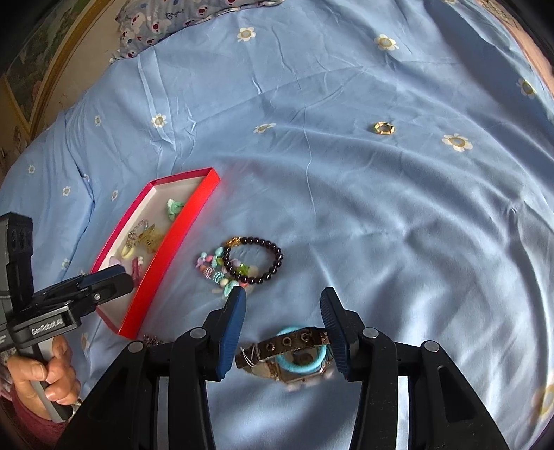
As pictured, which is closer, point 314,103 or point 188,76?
point 314,103

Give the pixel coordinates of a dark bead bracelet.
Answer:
(276,255)

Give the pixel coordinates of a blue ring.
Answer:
(300,363)

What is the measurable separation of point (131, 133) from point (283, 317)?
0.671 m

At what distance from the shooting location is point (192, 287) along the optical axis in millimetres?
214

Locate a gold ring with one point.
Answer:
(384, 128)

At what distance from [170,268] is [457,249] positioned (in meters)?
0.306

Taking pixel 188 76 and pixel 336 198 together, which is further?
pixel 188 76

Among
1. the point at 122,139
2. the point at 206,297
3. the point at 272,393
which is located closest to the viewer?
the point at 272,393

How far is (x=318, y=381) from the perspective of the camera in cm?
11.0

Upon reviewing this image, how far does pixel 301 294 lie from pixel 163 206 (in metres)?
0.324

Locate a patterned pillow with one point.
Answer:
(191,12)

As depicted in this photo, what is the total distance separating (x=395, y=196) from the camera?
17.6 cm

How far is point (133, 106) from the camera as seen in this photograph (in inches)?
18.17

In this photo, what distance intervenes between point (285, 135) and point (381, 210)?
0.686 ft

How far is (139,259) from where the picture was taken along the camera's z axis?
0.282 metres

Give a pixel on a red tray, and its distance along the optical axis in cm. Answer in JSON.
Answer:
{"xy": [177, 237], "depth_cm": 27.1}

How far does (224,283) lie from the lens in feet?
0.652

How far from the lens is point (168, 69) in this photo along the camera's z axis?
0.423 metres

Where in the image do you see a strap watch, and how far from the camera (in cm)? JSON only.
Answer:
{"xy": [294, 341], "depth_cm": 9.8}

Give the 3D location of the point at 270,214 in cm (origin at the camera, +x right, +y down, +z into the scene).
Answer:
(-0.7, -1.1, 23.9)

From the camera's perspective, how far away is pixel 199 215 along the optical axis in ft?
0.987

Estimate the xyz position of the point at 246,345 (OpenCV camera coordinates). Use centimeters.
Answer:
(-2.4, 9.4, 15.0)
